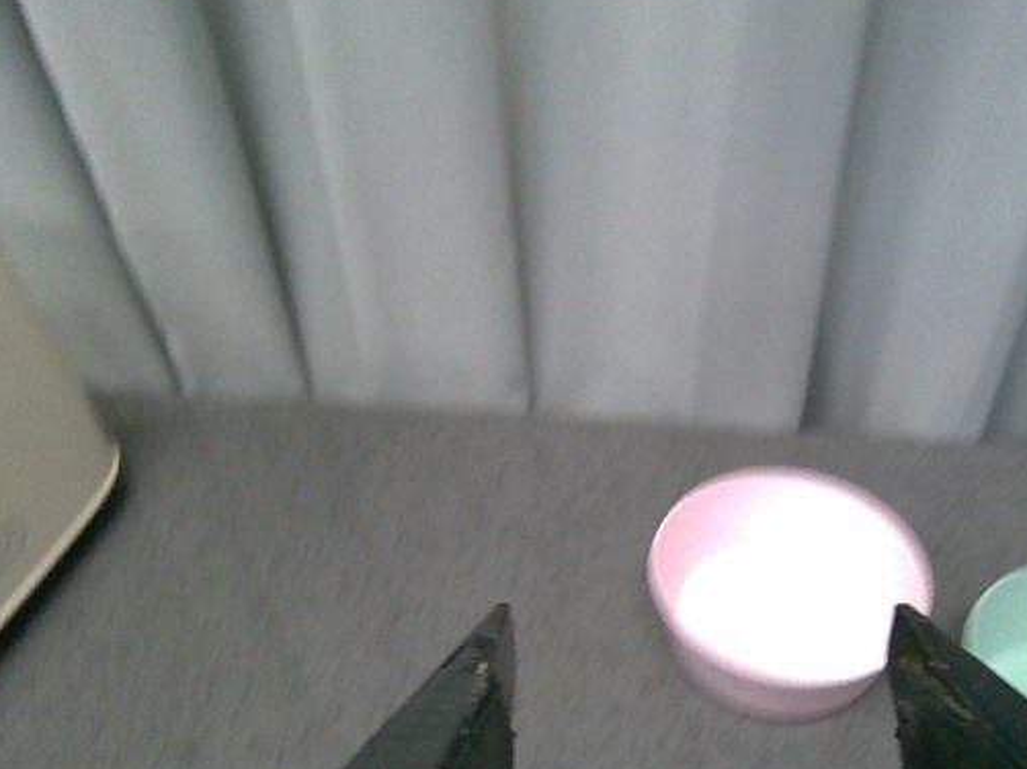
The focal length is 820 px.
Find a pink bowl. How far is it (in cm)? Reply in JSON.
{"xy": [779, 567], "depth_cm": 41.1}
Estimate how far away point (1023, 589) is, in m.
0.355
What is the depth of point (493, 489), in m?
0.490
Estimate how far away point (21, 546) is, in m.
0.364
